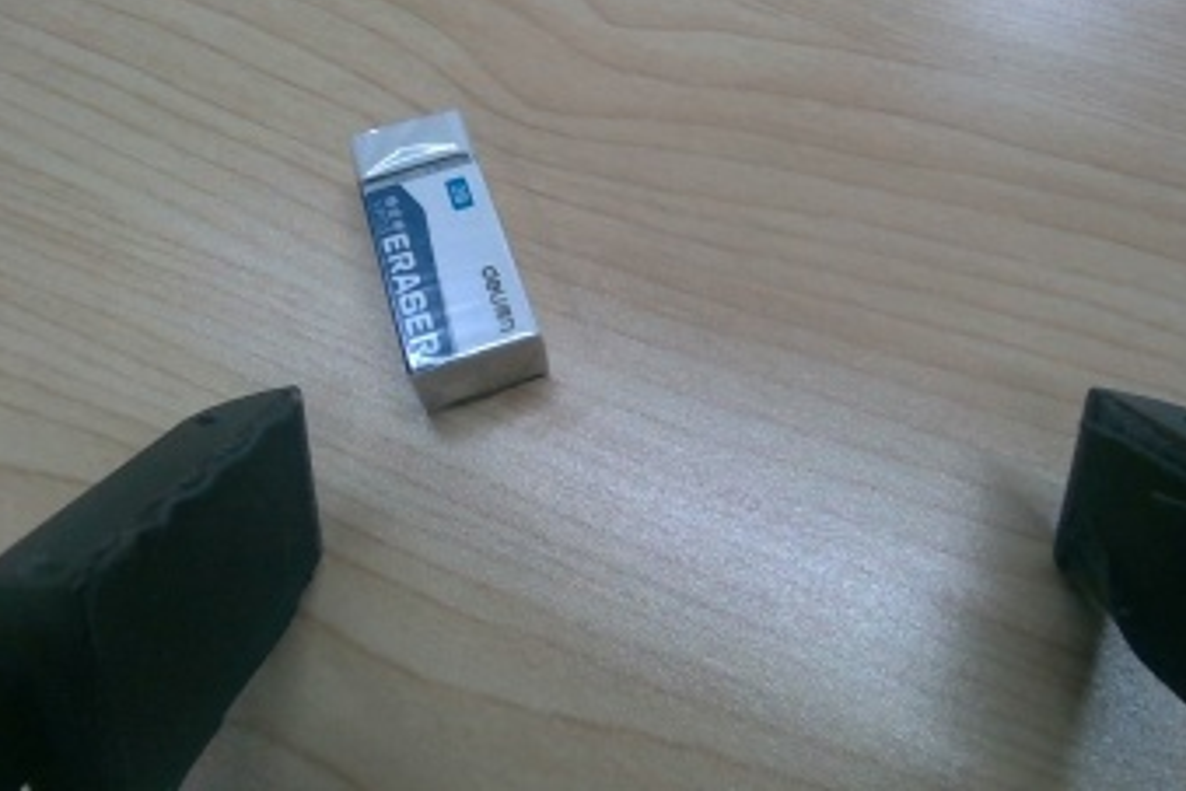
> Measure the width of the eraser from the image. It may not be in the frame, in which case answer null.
1.7 centimeters
